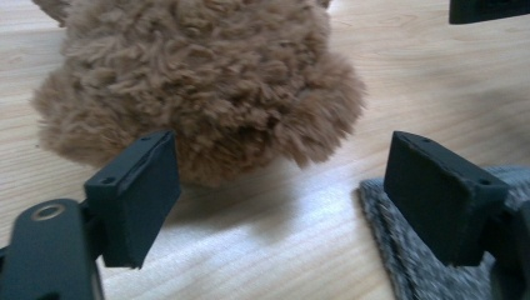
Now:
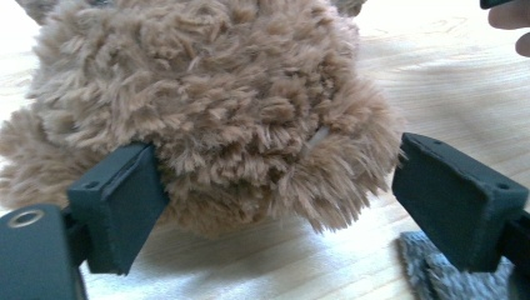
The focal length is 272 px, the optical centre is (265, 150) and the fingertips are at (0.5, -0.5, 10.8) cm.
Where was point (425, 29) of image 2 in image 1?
[383, 24]
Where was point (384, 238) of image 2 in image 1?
[347, 188]
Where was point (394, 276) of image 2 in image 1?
[355, 216]
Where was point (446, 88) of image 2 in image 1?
[400, 72]
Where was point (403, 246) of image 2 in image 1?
[361, 192]
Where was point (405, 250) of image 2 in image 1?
[363, 194]
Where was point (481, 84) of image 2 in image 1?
[428, 70]
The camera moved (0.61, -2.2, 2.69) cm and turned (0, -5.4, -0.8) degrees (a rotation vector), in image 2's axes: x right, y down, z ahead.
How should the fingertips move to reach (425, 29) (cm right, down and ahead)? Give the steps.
Same point in image 1: (383, 24)
Lens distortion: small
Without the rotation = (383, 24) rotated by (0, 5.4, 0.8) degrees = (417, 20)
Disparity in y = 20 - 29 = -9 px, too small to triangulate
Depth: about 26.9 cm
Right of the camera: about 16.0 cm
Down from the camera: about -12.1 cm
Offset = (right, down, depth) - fingertips = (16.0, -12.1, 26.9) - (0.5, -0.5, 10.8) = (15.5, -11.6, 16.1) cm
Is that point where the fingertips would close? no
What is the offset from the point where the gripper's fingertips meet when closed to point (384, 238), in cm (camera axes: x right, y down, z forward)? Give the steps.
Same point in image 1: (347, 188)
Lens distortion: small
Without the rotation = (347, 188) rotated by (0, 5.4, 0.8) degrees = (375, 191)
Disparity in y = 191 - 238 = -47 px
Pixels from centre = 191 - 150 = 41 px
Depth = (focal length * move down - pixels from centre * move ahead) / disparity = (272 * (-2.2) - 41 * 2.69) / (-47) = (-598.4 - 110.29) / (-47) = -708.69 / (-47) = 15.1 cm
Right of the camera = (x - centre x) * depth / focal length = (384 - 265) * 15.1 / 272 = 6.6 cm
Down from the camera = (y - centre y) * depth / focal length = (238 - 150) * 15.1 / 272 = 4.9 cm
Offset = (right, down, depth) - fingertips = (6.6, 4.9, 15.1) - (0.5, -0.5, 10.8) = (6.1, 5.4, 4.3) cm
Is that point where the fingertips would close? no
